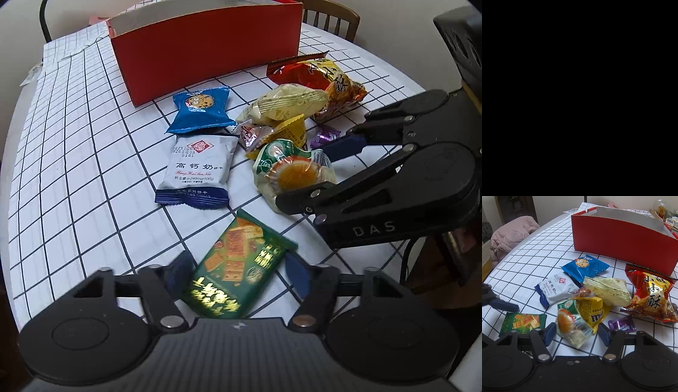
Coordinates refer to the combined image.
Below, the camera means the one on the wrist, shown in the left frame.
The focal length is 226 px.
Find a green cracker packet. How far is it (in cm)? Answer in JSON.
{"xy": [238, 268], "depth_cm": 14.9}
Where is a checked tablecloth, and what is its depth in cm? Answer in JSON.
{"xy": [75, 169], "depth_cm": 21.6}
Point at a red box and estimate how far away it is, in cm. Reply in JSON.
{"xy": [208, 51], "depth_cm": 25.1}
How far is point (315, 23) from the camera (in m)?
0.78
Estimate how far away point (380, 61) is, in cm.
36.1
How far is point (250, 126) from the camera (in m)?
0.20
